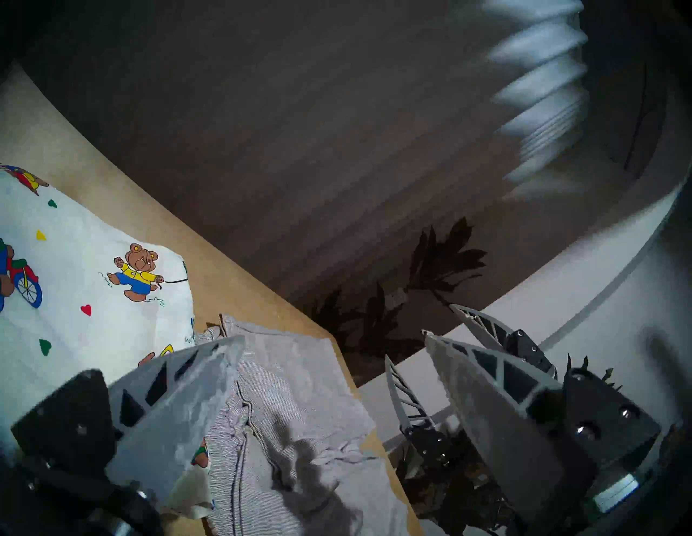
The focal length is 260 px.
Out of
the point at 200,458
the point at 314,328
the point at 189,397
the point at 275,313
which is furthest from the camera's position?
the point at 314,328

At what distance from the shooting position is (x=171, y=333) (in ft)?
0.617

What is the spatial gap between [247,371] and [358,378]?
1134 millimetres

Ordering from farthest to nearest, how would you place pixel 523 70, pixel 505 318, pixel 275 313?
pixel 523 70
pixel 505 318
pixel 275 313

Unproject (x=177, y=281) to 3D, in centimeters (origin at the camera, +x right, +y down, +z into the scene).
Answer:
(-15.0, 1.3, 22.9)

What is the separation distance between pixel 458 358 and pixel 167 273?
242mm

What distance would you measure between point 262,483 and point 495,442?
24.6 cm

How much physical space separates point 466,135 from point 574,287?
0.812 m

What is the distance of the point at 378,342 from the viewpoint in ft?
4.570

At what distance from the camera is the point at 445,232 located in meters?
1.608

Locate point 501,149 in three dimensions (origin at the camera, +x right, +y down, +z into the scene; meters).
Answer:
(0.885, -0.645, 1.337)

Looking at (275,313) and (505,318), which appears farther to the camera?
(505,318)

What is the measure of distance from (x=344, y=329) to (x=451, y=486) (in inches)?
33.32

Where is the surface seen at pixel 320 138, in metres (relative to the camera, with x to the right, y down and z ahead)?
(-0.070, -0.451, 0.907)

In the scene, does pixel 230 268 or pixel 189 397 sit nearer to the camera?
pixel 189 397

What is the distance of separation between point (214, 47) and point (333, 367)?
2.944 ft

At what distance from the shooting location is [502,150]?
4.432 feet

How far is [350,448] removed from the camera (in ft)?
1.376

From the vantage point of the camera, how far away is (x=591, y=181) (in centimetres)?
148.8

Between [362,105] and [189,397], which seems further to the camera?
[362,105]

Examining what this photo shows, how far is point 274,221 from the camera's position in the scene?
3.474ft

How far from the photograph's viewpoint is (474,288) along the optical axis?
1.400 m

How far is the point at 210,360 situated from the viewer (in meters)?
0.082
